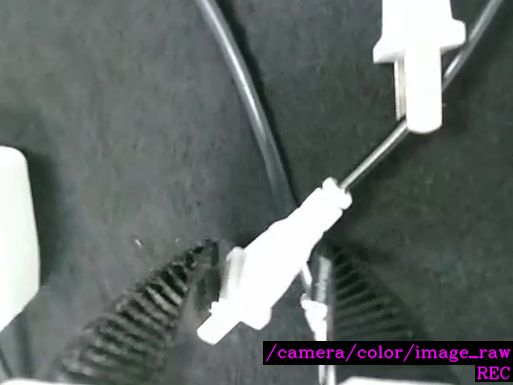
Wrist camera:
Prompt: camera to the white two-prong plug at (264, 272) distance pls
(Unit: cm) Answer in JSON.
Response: {"value_cm": 11.7}

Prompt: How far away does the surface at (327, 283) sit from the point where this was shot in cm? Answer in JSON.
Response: {"value_cm": 10.7}

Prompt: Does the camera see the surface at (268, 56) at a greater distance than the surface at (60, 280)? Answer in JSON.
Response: {"value": false}

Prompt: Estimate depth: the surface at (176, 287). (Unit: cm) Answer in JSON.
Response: {"value_cm": 10.8}

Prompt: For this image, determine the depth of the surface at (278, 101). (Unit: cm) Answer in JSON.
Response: {"value_cm": 11.2}

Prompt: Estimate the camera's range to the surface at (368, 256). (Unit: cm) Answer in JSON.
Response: {"value_cm": 12.4}

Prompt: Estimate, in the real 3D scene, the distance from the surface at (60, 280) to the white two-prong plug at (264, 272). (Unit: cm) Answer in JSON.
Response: {"value_cm": 7.2}

